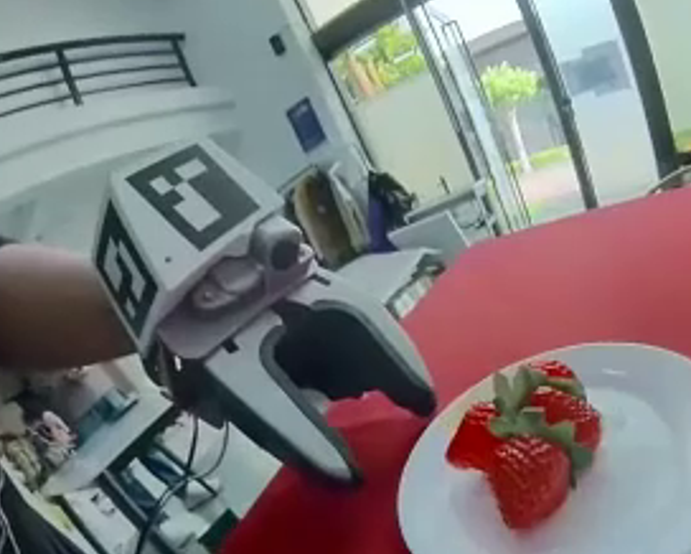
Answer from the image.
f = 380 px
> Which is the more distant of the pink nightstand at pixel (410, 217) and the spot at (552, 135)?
I can't answer that: there isn't a pink nightstand in the photo.
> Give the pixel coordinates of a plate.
(649, 484)
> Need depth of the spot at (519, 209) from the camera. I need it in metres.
Around 3.60 m.
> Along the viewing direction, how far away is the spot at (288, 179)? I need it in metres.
About 4.40 m from the camera.
